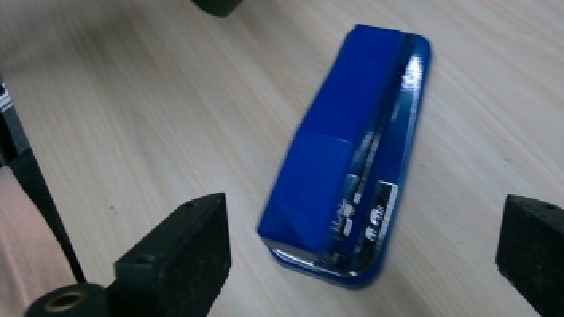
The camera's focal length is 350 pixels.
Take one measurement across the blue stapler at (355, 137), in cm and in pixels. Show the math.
Actual size: about 12.8 cm
Opposite edges: (310, 272), (391, 31)
Apparent size = sqrt((391 - 310)^2 + (272 - 31)^2) = 254 px
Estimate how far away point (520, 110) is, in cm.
17.3
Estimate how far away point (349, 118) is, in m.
0.160
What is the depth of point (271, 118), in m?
0.195
